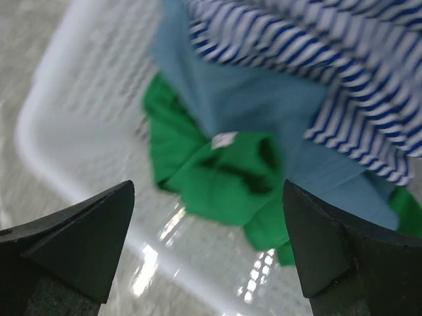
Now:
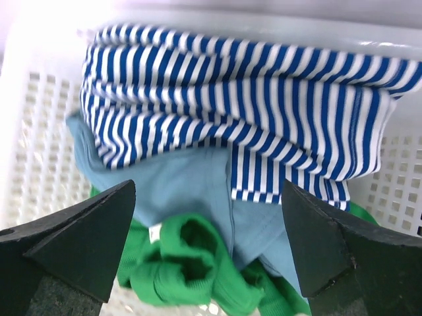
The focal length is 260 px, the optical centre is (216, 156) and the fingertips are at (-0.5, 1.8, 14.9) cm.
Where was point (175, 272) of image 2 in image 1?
[237, 181]
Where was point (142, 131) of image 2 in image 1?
[258, 34]
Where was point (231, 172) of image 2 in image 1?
[318, 111]
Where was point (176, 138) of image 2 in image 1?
[288, 54]
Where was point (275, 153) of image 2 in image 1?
[370, 107]
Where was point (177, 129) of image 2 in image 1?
[296, 44]
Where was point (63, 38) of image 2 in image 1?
out of view
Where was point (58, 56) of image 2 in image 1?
out of view
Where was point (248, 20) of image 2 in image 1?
out of view
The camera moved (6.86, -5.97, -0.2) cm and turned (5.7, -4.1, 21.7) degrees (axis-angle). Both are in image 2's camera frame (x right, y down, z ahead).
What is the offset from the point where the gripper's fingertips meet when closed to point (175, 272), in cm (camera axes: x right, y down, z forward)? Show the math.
Same point in image 1: (237, 181)
Lens distortion: small
With the camera's turn undone = (237, 181) rotated by (-5.7, 4.1, -21.7) degrees = (269, 194)
Shift in x = 269 - 175 = 94 px
Pixels from centre = 269 - 216 = 53 px
Depth = (focal length * move right - pixels from centre * move ahead) / shift = (260 * 6.86 - 53 * (-0.2)) / 94 = (1783.6 - (-10.6)) / 94 = 1794.2 / 94 = 19.1 cm
Right of the camera = (x - centre x) * depth / focal length = (175 - 216) * 19.1 / 260 = -3.0 cm
Down from the camera = (y - centre y) * depth / focal length = (272 - 156) * 19.1 / 260 = 8.5 cm
From the fingertips = (right, down, depth) - fingertips = (-3.0, 8.5, 19.1) - (-0.5, 1.8, 14.9) = (-2.5, 6.7, 4.2) cm
Between the fingers? no
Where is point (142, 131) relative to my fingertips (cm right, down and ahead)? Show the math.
Same point in image 1: (258, 34)
Lens distortion: small
With the camera's turn undone = (258, 34) rotated by (-5.7, 4.1, -21.7) degrees = (233, 53)
Shift in x = 233 - 142 = 91 px
Pixels from centre = 233 - 216 = 17 px
Depth = (focal length * move right - pixels from centre * move ahead) / shift = (260 * 6.86 - 17 * (-0.2)) / 91 = (1783.6 - (-3.4)) / 91 = 1787 / 91 = 19.6 cm
Right of the camera = (x - centre x) * depth / focal length = (142 - 216) * 19.6 / 260 = -5.6 cm
Down from the camera = (y - centre y) * depth / focal length = (131 - 156) * 19.6 / 260 = -1.9 cm
From the fingertips = (right, down, depth) - fingertips = (-5.6, -1.9, 19.6) - (-0.5, 1.8, 14.9) = (-5.1, -3.7, 4.7) cm
Between the fingers? no
